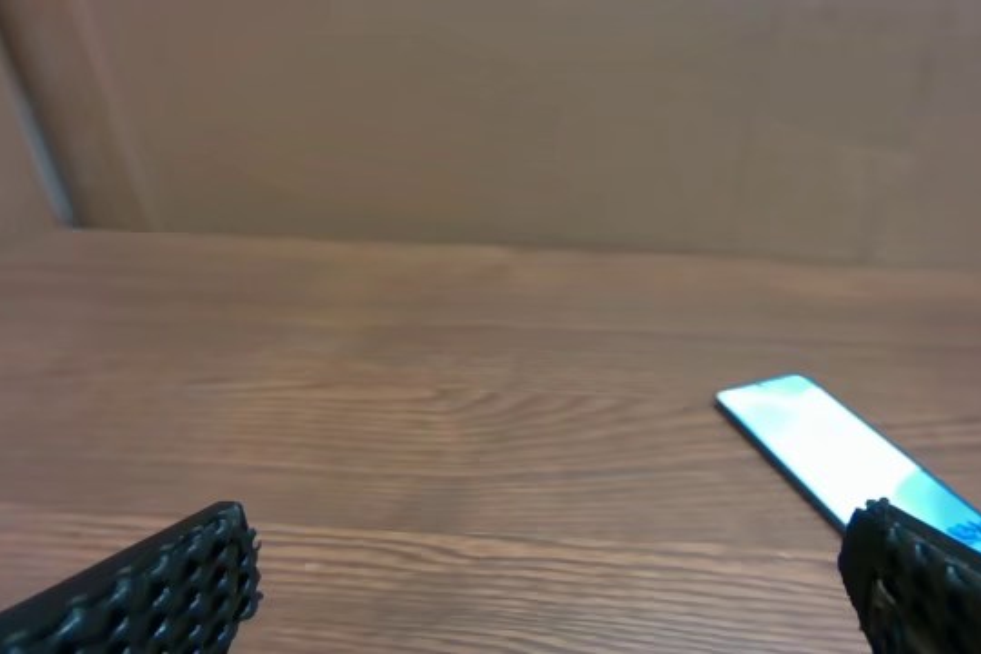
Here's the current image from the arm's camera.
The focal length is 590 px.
Q1. If the gripper were to line up with the phone, would it shift left or right? Answer in a sentence.
A1. The lateral correction needed for the phone is to the right.

Q2. How far is the phone in front of your fingers, counting only the direction they point? Answer in a sentence.
A2. Counting only the direction the gripper points, the phone is ahead of the jaw tips by 20.8 cm.

